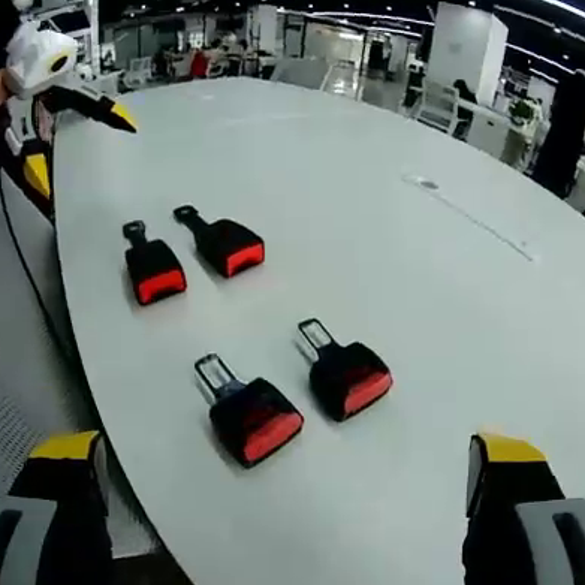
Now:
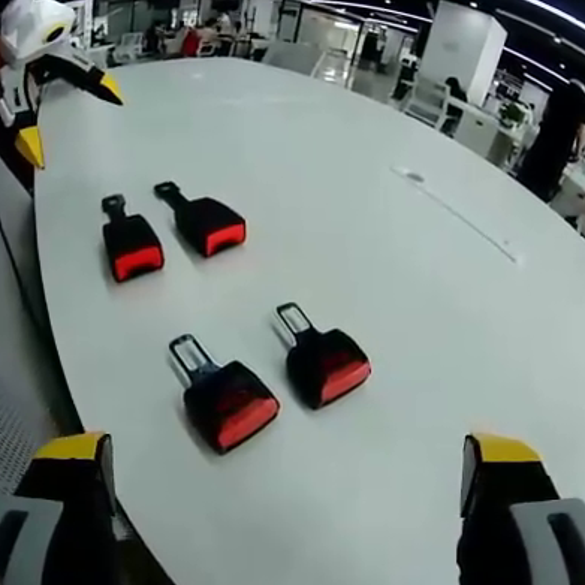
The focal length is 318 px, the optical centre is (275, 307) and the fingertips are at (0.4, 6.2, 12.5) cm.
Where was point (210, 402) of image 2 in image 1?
[235, 418]
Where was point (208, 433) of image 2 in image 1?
[234, 448]
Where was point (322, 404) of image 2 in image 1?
[345, 416]
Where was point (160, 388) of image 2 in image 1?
[187, 406]
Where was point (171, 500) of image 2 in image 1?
[198, 514]
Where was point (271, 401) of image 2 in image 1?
[295, 415]
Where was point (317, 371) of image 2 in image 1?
[340, 384]
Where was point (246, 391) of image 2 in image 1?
[270, 406]
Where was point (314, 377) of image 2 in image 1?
[337, 390]
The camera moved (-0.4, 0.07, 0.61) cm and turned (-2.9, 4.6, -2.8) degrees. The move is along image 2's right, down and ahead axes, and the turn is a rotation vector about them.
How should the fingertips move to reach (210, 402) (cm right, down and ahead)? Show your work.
Same point in image 1: (235, 418)
Lens distortion: small
Without the rotation = (235, 418) rotated by (2.9, -4.6, 2.8) degrees = (205, 399)
Parallax in x = 205 − 210 = -5 px, too small to triangulate
Estimated depth ≈ 19.4 cm
Right of the camera ≈ -4.1 cm
Down from the camera ≈ 6.0 cm
Offset = (right, down, depth) − fingertips = (-4.1, 6.0, 19.4) − (0.4, 6.2, 12.5) = (-4.5, -0.2, 6.9) cm
If I closed now, would that point be between the fingertips? no
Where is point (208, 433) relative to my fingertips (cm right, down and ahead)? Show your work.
Same point in image 1: (234, 448)
Lens distortion: small
Without the rotation = (234, 448) rotated by (2.9, -4.6, 2.8) degrees = (202, 428)
Parallax in x = 202 − 208 = -6 px, too small to triangulate
Estimated depth ≈ 18.8 cm
Right of the camera ≈ -4.2 cm
Down from the camera ≈ 8.0 cm
Offset = (right, down, depth) − fingertips = (-4.2, 8.0, 18.8) − (0.4, 6.2, 12.5) = (-4.6, 1.8, 6.3) cm
If I closed now, would that point be between the fingertips? no
